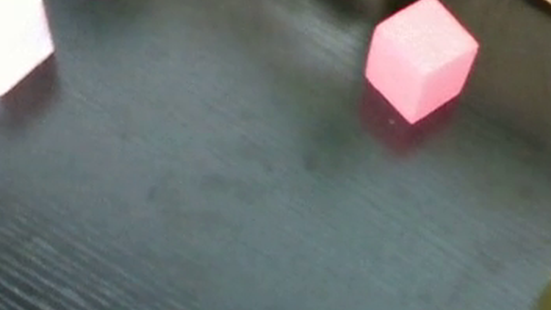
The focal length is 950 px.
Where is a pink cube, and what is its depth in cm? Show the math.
Location: (421, 55)
Edge pixels: (382, 93), (457, 22)
Span in pixels = √((457 − 382)² + (93 − 22)²) = 103 px
Physical span ≈ 5.0 cm
Distance from the camera = focal length × physical span / span in pixels = 950 × 5.0 / 103 = 46.1 cm
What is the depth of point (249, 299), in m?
0.420
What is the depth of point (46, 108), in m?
0.443
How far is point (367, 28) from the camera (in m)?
0.496
